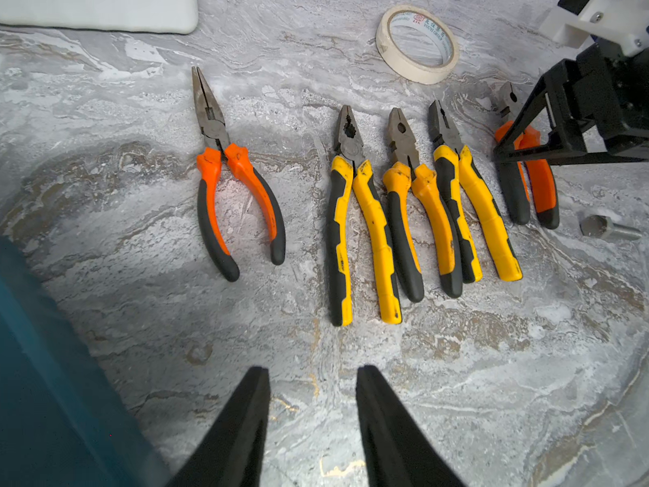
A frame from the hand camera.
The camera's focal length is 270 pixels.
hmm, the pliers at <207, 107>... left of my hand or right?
left
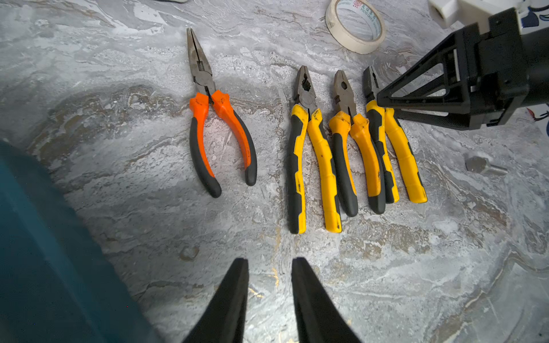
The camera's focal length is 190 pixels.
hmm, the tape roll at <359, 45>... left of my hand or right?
right
